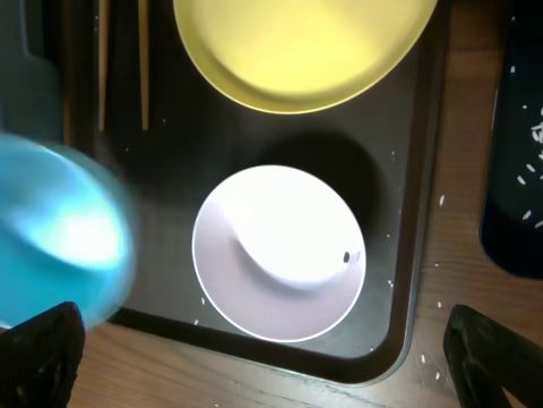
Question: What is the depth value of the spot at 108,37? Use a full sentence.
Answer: Along the camera's viewing axis, the spot at 108,37 is 12.3 inches out.

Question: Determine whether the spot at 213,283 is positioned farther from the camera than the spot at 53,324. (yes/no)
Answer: Yes.

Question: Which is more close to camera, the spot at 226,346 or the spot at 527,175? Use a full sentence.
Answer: In the comparison between the spot at 226,346 and the spot at 527,175, the closer to the camera is the spot at 527,175.

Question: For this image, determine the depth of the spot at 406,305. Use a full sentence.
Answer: The spot at 406,305 has a depth from the camera of 10.5 inches.

